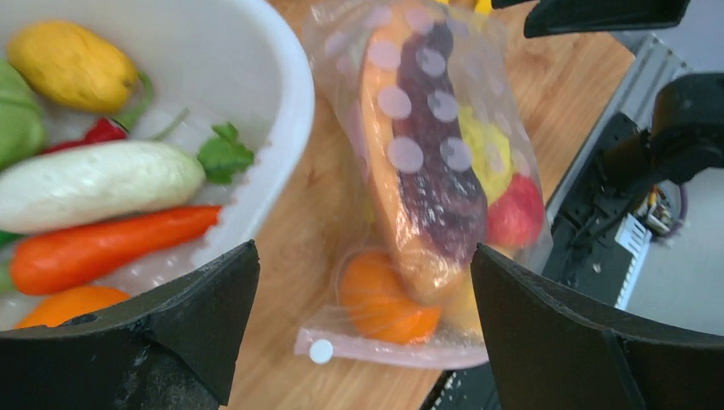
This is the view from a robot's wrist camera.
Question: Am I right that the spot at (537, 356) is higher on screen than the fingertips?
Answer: no

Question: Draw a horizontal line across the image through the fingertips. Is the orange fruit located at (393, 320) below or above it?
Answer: below

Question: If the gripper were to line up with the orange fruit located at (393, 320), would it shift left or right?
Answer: right

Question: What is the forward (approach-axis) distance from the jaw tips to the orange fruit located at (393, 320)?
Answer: 0.019 m

